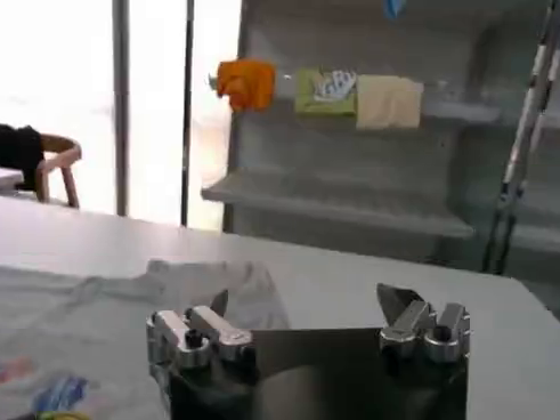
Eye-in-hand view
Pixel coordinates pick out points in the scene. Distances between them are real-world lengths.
* **point column 295, row 325 ↔ point column 66, row 255 distance:** 37.2 cm
* **depth to point column 457, row 187:** 139.0 cm
* **distance from camera to point column 324, row 53:** 147.9 cm
* **point column 261, row 306 or point column 478, row 365 in front:** Point column 478, row 365
